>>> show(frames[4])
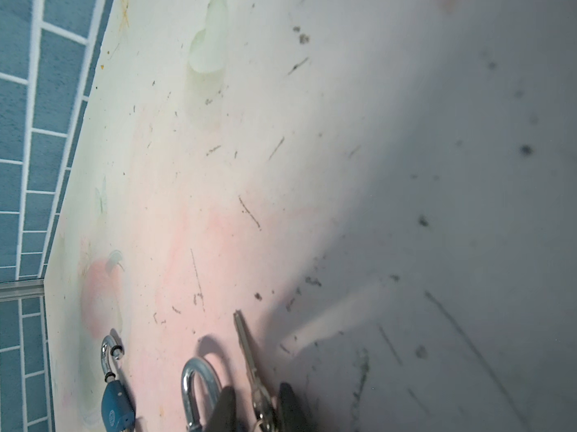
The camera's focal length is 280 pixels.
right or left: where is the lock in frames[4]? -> left
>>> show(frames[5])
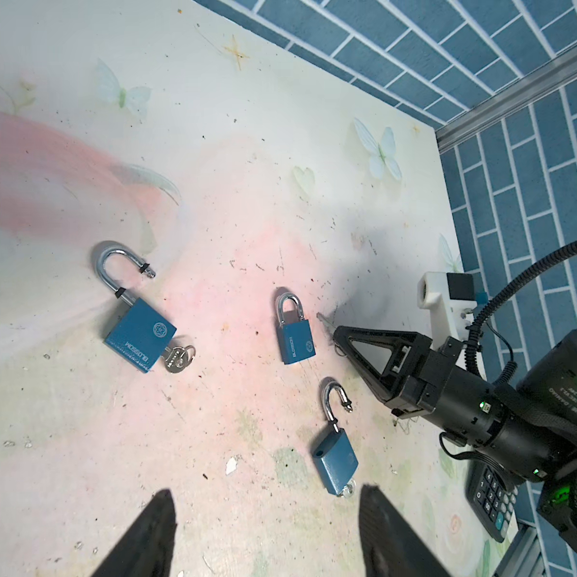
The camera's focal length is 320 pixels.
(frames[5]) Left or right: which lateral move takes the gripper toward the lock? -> left
